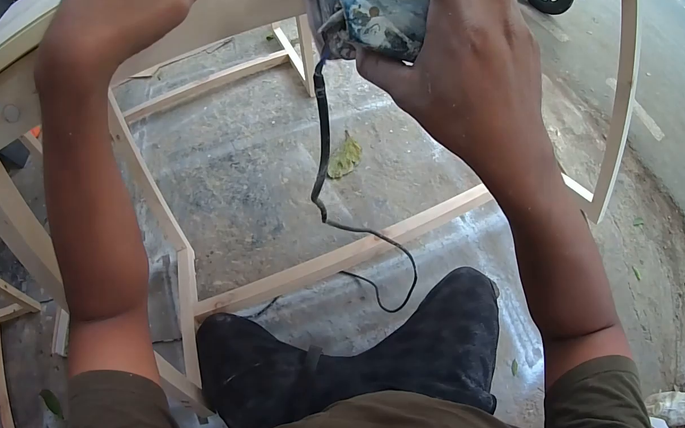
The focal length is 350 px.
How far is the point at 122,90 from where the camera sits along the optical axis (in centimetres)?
138.4

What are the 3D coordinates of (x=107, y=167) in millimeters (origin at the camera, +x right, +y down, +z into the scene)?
(-167, -30, 206)

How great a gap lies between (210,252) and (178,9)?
94.1 centimetres

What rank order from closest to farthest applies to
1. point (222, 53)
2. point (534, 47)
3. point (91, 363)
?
point (534, 47) → point (91, 363) → point (222, 53)

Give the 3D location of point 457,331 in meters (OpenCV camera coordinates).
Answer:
(0.224, 0.230, 0.627)

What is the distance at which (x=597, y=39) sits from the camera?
164.9cm

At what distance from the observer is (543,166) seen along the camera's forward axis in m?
0.196

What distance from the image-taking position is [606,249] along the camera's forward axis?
984 millimetres

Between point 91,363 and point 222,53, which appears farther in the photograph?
point 222,53

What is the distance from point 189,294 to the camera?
83.3 centimetres

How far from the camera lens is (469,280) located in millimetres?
720

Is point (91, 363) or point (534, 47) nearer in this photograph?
point (534, 47)

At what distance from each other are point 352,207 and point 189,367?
26.28 inches

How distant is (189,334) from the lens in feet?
2.380

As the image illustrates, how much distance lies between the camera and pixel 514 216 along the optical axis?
0.224 metres

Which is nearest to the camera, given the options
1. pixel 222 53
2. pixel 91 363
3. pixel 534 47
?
pixel 534 47

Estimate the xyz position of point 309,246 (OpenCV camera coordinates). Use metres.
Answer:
(-0.098, 0.097, 1.038)

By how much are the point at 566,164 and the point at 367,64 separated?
4.207ft

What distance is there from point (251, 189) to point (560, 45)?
185.8 cm

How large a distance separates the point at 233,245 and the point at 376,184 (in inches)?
19.44

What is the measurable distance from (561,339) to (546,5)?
85.24 inches

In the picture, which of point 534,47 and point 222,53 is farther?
point 222,53

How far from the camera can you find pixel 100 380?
0.208 meters
